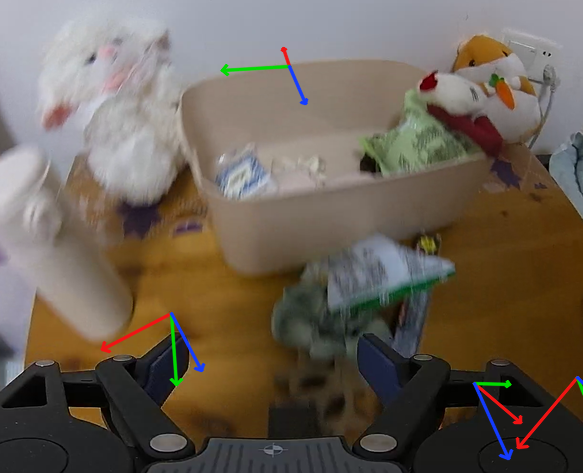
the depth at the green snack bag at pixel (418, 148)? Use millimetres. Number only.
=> 311
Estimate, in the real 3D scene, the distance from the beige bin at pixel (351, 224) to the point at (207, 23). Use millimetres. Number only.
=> 289
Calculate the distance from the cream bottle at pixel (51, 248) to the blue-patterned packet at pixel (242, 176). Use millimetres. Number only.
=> 180
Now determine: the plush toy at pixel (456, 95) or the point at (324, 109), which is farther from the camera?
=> point at (324, 109)
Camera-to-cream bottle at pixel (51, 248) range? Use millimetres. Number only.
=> 172
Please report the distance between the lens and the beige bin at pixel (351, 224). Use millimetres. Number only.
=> 270
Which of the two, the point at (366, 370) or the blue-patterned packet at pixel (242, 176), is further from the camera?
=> blue-patterned packet at pixel (242, 176)
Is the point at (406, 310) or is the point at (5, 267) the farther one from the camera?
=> point at (5, 267)
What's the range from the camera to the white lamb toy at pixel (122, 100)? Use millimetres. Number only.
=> 288
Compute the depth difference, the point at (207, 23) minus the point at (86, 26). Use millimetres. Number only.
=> 90
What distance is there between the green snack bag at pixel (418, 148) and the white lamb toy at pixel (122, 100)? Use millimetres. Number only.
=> 275
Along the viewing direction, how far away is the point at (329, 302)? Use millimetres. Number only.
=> 233
